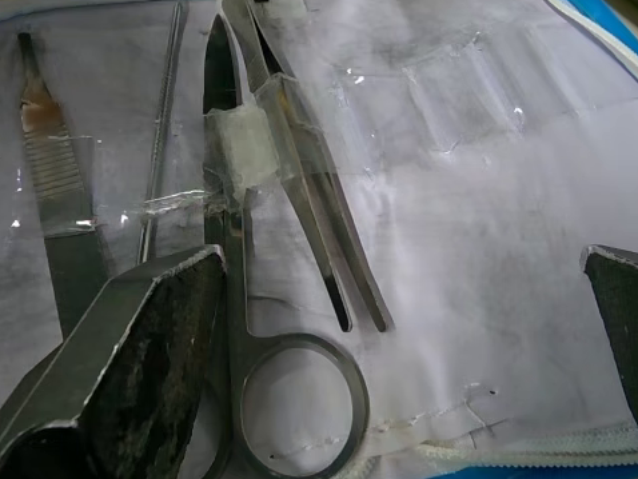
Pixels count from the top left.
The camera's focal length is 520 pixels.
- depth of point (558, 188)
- about 107 mm
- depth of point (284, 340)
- about 94 mm
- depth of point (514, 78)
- about 126 mm
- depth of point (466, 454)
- about 82 mm
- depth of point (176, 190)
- about 115 mm
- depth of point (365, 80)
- about 128 mm
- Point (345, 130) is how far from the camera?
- about 118 mm
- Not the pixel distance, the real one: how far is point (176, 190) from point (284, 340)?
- about 43 mm
